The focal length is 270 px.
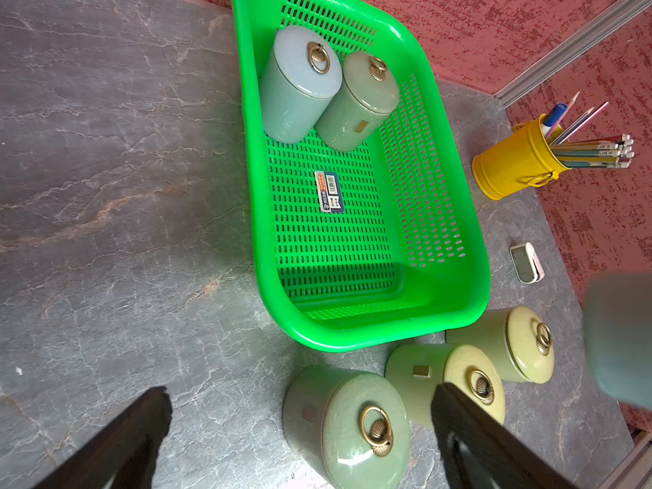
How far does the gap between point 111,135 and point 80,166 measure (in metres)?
0.04

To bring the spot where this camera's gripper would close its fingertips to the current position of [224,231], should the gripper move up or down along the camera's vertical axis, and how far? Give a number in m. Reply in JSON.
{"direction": "up", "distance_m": 0.063}

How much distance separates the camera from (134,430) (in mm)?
71

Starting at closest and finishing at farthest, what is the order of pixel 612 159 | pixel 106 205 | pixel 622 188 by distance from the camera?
pixel 106 205 < pixel 612 159 < pixel 622 188

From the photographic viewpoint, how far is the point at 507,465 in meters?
0.07

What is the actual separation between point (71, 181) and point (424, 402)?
15.14 inches

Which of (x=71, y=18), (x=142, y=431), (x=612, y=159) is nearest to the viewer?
(x=142, y=431)

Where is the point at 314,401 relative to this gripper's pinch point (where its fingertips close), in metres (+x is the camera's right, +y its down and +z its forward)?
(-0.001, 0.068, 0.126)

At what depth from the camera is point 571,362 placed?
53.8 centimetres

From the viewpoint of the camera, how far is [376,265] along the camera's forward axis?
36.9 cm

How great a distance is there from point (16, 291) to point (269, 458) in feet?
0.80

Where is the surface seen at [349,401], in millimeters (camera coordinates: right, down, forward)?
(16, 109, 207)

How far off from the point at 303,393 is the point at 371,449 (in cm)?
7.0

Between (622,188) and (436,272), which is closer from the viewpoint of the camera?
(436,272)

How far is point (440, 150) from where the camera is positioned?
35.7 cm

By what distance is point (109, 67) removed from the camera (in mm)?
265

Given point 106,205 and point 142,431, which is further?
point 106,205

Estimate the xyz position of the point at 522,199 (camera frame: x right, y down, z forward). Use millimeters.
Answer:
(413, -91, 626)

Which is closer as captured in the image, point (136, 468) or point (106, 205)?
point (136, 468)

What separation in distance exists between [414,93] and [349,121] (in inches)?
4.69

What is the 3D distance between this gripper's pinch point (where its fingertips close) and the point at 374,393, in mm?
141

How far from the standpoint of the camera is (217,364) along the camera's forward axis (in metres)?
0.24

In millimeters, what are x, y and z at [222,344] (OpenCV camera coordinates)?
(-98, 88, 251)

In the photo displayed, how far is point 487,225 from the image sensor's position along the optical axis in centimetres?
53.3

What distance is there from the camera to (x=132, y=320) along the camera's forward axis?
0.721 ft

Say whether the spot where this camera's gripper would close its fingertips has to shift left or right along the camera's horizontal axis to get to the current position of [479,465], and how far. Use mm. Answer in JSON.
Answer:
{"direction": "right", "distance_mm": 51}

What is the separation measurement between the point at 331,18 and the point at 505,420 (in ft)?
1.83
